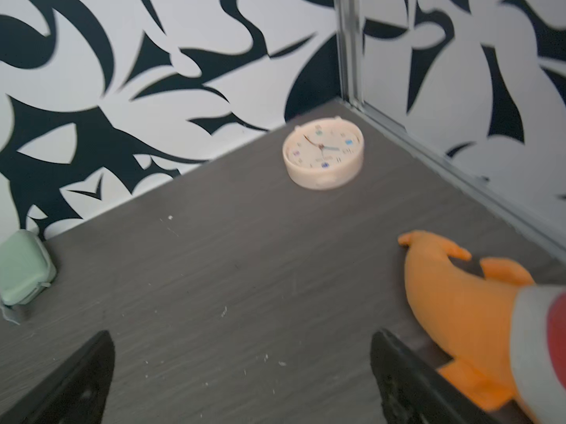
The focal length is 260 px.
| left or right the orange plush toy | right |
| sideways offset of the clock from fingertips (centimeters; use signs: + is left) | -11 |
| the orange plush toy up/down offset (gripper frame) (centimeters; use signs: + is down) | +6 |
